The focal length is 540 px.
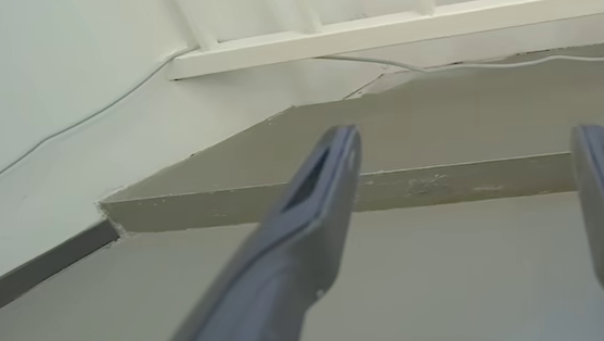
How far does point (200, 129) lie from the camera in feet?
3.480

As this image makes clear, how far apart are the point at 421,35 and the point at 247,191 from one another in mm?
377

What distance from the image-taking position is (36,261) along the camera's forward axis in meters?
1.039

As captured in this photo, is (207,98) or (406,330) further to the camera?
(207,98)

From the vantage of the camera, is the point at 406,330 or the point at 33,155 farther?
the point at 33,155

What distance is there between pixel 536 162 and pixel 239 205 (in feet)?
1.604

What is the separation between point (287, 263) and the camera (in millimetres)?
85

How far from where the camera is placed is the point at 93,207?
3.423ft

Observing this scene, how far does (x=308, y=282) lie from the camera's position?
9.0cm

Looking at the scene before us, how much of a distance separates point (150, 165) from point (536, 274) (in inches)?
27.50

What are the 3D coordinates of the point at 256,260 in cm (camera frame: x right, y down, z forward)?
(-0.6, 1.3, 8.5)

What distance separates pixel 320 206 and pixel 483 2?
0.753 metres

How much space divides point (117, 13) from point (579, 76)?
30.18 inches

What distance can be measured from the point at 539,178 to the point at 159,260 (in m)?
0.625

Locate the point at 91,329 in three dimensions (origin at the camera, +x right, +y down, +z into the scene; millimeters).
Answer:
(-292, 225, 905)

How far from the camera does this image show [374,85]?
1082 millimetres

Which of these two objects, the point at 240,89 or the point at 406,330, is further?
the point at 240,89

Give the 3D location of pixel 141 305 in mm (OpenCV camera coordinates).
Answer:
(-226, 196, 907)

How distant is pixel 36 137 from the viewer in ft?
3.129

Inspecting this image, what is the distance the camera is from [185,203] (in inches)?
38.72

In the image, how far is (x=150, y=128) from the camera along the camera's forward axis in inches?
40.17
